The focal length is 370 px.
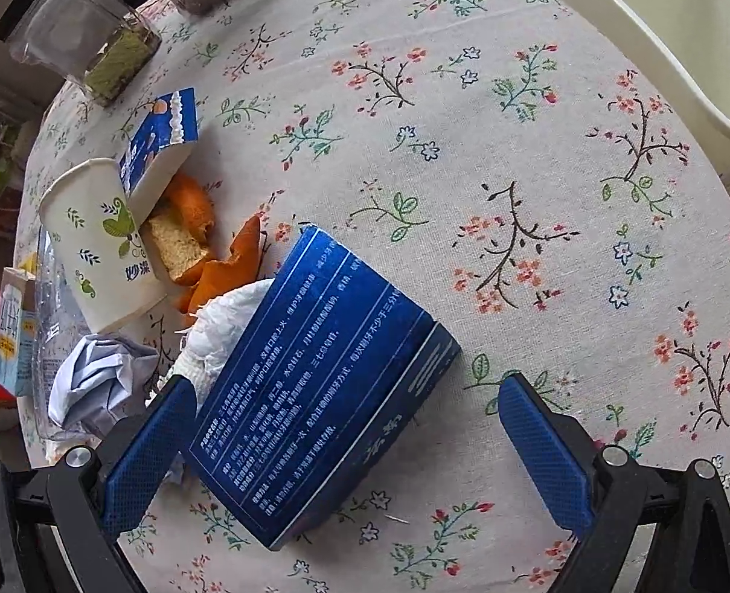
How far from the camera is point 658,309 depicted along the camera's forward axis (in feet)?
0.382

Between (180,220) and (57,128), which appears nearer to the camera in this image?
(180,220)

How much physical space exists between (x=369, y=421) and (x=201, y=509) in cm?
13.8

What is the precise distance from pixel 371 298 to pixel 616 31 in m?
0.218

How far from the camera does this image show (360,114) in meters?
0.172

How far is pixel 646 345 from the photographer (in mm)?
117

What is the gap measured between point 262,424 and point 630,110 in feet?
0.682

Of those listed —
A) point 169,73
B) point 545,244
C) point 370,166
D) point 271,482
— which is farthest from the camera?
point 169,73

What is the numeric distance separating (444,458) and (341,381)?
60mm

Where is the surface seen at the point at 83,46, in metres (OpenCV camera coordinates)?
(-0.250, -0.220, 0.202)

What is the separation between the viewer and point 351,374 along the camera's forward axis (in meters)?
0.113

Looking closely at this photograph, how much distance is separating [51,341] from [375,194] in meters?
0.210

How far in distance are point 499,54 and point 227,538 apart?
0.295m

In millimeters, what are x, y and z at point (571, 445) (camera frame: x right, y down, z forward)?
(51, 37, 76)

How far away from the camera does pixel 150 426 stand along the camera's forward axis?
0.083m

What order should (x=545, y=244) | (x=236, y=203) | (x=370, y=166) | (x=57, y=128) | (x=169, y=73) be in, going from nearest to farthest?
1. (x=545, y=244)
2. (x=370, y=166)
3. (x=236, y=203)
4. (x=169, y=73)
5. (x=57, y=128)

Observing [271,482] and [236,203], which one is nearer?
[271,482]

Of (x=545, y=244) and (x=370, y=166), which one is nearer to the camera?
(x=545, y=244)

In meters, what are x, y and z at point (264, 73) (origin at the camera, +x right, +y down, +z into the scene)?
(-0.062, -0.140, 0.199)

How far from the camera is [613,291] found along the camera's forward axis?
0.124 meters

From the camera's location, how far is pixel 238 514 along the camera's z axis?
11.8 cm

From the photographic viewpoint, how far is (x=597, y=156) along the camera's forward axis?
0.433 ft

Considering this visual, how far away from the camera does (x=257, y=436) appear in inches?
4.71
